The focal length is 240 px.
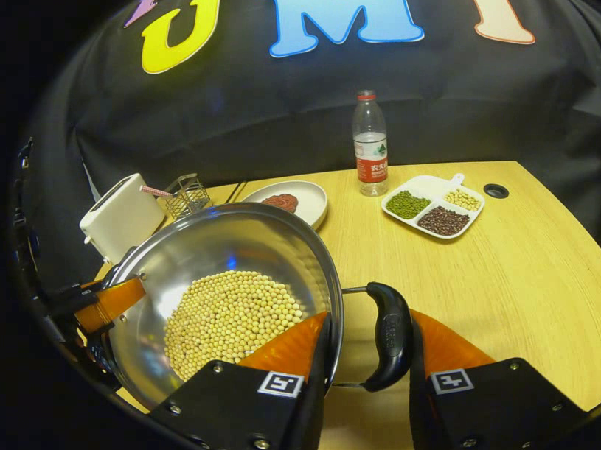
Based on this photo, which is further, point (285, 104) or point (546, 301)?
point (285, 104)

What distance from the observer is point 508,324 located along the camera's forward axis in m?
0.170

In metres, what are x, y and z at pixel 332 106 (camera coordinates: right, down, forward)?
(0.058, -0.300, 0.468)

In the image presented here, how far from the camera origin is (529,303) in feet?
0.567

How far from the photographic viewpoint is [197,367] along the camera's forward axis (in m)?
0.171

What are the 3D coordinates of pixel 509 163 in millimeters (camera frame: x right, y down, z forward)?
(514, -180, 405)

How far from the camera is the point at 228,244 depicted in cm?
26.2

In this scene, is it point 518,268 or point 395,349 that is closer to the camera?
point 395,349

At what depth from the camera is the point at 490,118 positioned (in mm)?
365

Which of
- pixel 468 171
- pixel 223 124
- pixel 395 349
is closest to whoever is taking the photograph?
pixel 395 349

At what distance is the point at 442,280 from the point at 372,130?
296 mm

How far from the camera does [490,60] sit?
268 millimetres

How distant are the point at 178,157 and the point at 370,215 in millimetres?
619

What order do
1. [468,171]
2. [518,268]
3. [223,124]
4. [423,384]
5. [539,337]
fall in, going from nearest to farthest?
[423,384] → [539,337] → [518,268] → [468,171] → [223,124]

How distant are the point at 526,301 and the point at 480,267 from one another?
8.8cm

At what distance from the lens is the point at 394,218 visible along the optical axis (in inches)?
14.95

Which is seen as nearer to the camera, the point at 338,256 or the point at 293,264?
the point at 293,264

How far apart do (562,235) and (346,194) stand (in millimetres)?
433

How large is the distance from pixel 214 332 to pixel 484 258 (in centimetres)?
35.0

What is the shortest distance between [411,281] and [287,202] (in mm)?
290

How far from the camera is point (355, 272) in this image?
0.315 meters

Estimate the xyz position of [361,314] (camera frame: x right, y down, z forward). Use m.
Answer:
(0.068, 0.122, 0.259)

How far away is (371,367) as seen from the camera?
0.654 ft
